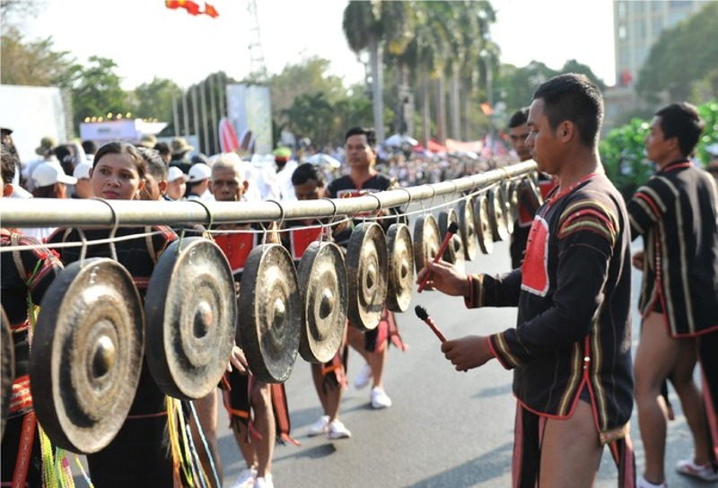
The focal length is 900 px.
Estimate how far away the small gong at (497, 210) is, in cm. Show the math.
Endpoints: (490, 188), (502, 241)
Physical size ≈ 34.6 cm
Apparent size = √((502 - 490)² + (241 - 188)²) = 54 px
Distance from the camera = focal length × physical size / apparent size = 900 × 34.6 / 54 = 576.7 cm
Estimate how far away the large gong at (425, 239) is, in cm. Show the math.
Endpoints: (420, 215), (424, 266)
Physical size ≈ 23.4 cm
Apparent size = √((424 - 420)² + (266 - 215)²) = 51 px
Distance from the camera = focal length × physical size / apparent size = 900 × 23.4 / 51 = 412.9 cm
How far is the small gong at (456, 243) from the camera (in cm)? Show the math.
Endpoints: (448, 209), (455, 265)
Physical size ≈ 29.1 cm
Apparent size = √((455 - 448)² + (265 - 209)²) = 56 px
Distance from the camera = focal length × physical size / apparent size = 900 × 29.1 / 56 = 467.7 cm
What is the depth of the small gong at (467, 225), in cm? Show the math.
Endpoints: (464, 198), (471, 260)
Physical size ≈ 36.2 cm
Apparent size = √((471 - 464)² + (260 - 198)²) = 62 px
Distance from the camera = focal length × physical size / apparent size = 900 × 36.2 / 62 = 525.5 cm
